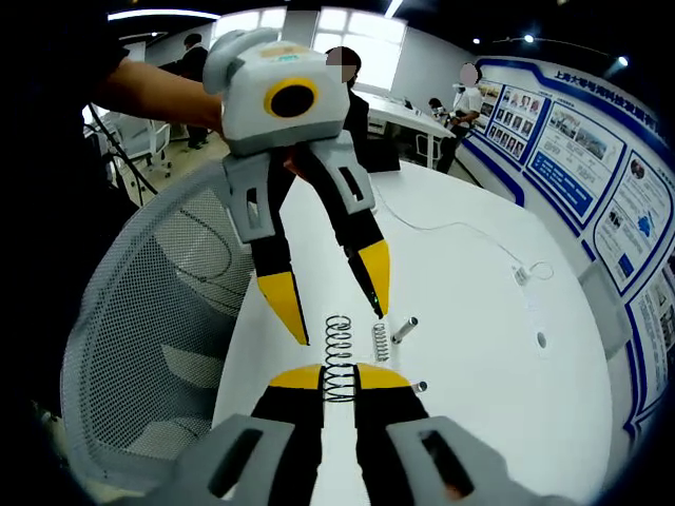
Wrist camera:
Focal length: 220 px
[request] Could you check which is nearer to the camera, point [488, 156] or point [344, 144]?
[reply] point [344, 144]
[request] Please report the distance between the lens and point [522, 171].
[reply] approx. 1955 mm
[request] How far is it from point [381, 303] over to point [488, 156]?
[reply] approx. 3819 mm
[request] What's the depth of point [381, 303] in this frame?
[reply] approx. 138 mm
